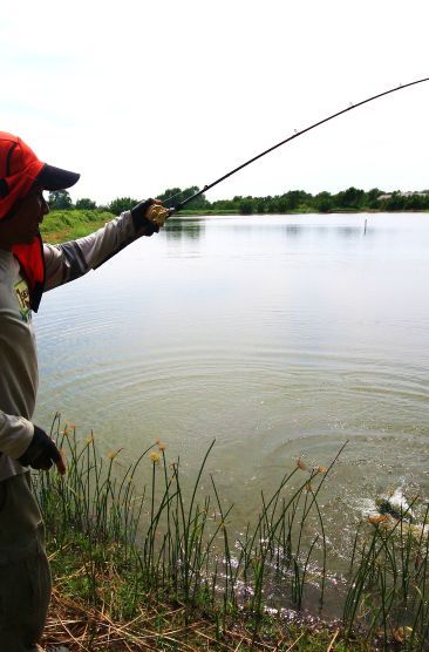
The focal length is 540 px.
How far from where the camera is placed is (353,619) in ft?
9.11

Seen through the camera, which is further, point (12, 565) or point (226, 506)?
point (226, 506)

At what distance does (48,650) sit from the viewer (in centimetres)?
227

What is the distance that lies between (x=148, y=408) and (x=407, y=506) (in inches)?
136

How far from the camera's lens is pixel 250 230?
52.2 meters

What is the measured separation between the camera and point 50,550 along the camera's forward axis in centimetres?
318

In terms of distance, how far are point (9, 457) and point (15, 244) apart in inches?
29.6

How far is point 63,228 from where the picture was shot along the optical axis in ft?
118

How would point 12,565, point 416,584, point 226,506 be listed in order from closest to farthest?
point 12,565 → point 416,584 → point 226,506

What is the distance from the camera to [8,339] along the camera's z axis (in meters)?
1.80

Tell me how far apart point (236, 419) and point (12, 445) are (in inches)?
199

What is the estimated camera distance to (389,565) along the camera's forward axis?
3679mm

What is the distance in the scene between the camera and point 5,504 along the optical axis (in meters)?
1.82

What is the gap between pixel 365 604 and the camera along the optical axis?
10.7ft

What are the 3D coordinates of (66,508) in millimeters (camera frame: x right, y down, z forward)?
(-1009, 1240, 3511)

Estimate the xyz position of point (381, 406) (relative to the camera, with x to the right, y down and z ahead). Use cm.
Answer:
(211, 105, 708)

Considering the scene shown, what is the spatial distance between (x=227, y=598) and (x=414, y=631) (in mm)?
1048

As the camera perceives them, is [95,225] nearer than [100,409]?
No

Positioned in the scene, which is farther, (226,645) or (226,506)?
(226,506)

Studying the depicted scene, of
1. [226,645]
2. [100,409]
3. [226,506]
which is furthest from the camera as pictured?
[100,409]

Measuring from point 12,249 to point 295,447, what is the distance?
14.6 ft

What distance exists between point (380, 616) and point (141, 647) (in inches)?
62.8

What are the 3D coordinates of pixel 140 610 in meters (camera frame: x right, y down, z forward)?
(-0.39, 1.48, 2.67)
